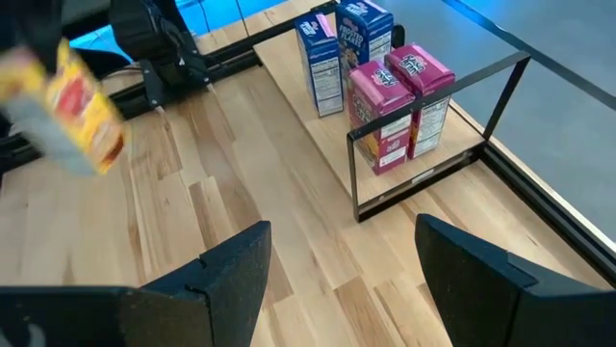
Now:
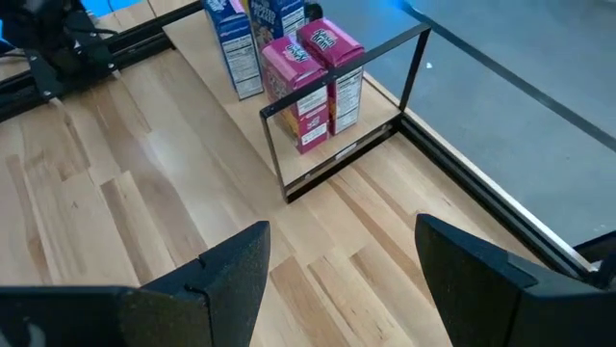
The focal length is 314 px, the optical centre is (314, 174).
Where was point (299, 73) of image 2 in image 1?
[387, 98]
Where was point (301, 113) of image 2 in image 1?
[384, 136]
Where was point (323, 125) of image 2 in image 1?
[403, 149]
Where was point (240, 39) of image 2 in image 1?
[327, 61]
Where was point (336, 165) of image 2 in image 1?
[410, 188]
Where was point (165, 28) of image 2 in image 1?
[255, 46]
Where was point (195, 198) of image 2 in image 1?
[270, 207]
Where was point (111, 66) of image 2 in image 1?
[206, 79]
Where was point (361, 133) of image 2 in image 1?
[440, 159]
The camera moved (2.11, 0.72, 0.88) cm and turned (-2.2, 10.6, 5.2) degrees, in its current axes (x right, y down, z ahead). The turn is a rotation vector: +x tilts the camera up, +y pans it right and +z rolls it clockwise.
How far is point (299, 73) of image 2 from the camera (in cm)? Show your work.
In image 1: (387, 98)
Lens distortion: small
Corrected for the turn = (387, 98) rotated by (2.2, -10.6, -5.2) degrees = (321, 83)
Parallax in x = 321 - 299 = 22 px
Pixels from centre = 321 - 314 = 7 px
Depth = (focal length * move right - pixels from centre * move ahead) / parallax = (314 * 2.11 - 7 * 0.88) / 22 = (662.54 - 6.16) / 22 = 656.38 / 22 = 29.8 cm
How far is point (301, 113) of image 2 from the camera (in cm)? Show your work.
In image 1: (384, 136)
Lens distortion: small
Corrected for the turn = (384, 136) rotated by (2.2, -10.6, -5.2) degrees = (321, 121)
Parallax in x = 321 - 301 = 20 px
Pixels from centre = 321 - 314 = 7 px
Depth = (focal length * move right - pixels from centre * move ahead) / parallax = (314 * 2.11 - 7 * 0.88) / 20 = (662.54 - 6.16) / 20 = 656.38 / 20 = 32.8 cm
